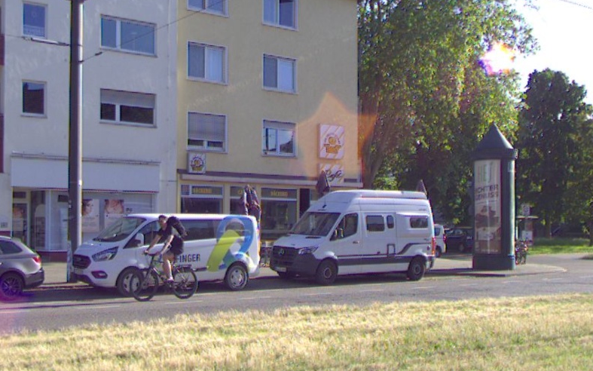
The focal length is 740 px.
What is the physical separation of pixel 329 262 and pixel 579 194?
1635 inches

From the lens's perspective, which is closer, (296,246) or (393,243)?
(296,246)

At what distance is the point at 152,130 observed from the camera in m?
29.3

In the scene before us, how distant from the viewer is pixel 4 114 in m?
25.4

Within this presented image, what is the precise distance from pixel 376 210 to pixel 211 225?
6518 millimetres

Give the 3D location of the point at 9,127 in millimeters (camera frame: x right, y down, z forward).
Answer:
(-10226, -2031, 25486)

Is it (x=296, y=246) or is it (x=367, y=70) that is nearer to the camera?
(x=296, y=246)

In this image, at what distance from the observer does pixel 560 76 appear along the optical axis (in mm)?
74506

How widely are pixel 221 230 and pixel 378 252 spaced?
6.26 m

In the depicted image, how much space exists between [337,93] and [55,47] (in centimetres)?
1476

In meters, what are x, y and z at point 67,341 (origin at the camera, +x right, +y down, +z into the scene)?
(-2.46, 1.61, 7.68)

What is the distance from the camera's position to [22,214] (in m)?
30.8

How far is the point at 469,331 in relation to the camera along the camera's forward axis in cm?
928

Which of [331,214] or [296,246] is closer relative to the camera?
[296,246]

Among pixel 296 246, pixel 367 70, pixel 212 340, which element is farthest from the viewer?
pixel 367 70

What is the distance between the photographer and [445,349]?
783cm

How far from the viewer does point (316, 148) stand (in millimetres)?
35462

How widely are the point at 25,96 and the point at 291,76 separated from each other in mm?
12273

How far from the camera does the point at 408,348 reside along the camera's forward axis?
793 cm

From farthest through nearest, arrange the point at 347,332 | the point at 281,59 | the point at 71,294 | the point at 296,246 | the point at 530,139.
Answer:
the point at 530,139
the point at 281,59
the point at 296,246
the point at 71,294
the point at 347,332

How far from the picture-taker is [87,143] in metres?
27.5

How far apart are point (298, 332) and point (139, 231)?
1046cm

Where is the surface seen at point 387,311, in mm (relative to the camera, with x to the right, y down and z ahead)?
(1282, 1759, 10928)
